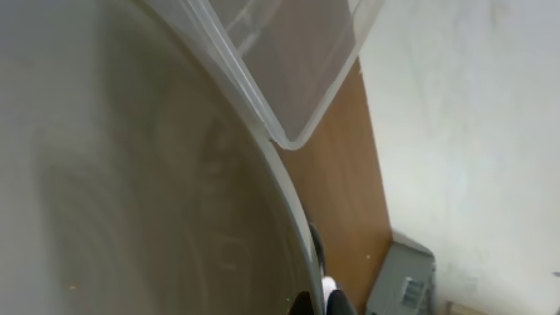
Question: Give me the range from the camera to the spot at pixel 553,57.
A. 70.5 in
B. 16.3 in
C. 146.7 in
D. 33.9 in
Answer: B.

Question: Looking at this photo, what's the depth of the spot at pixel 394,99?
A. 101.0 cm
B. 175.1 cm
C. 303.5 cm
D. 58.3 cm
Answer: D.

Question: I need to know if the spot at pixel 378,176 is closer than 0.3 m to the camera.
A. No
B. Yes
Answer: A.

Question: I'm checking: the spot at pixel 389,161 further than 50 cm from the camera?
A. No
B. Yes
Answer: B.

